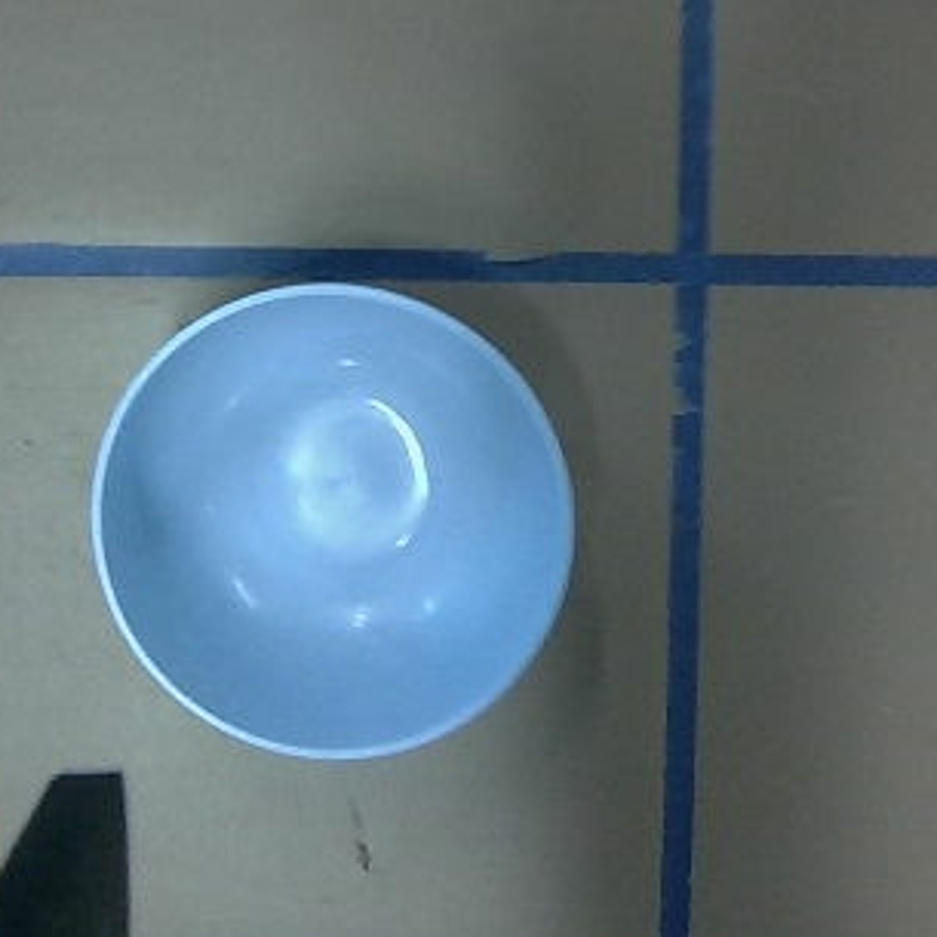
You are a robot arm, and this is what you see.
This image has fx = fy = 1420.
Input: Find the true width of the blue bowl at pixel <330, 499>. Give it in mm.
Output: About 137 mm.
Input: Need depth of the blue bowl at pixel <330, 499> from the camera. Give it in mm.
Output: About 454 mm.
